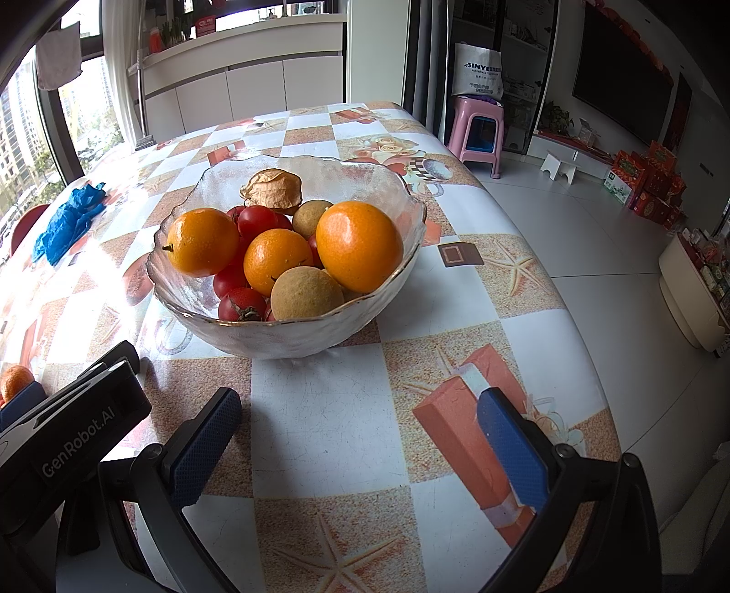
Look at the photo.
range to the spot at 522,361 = 119 millimetres
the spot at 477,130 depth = 1194 millimetres
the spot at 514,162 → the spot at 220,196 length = 2198 millimetres
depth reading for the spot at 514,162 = 1624 millimetres
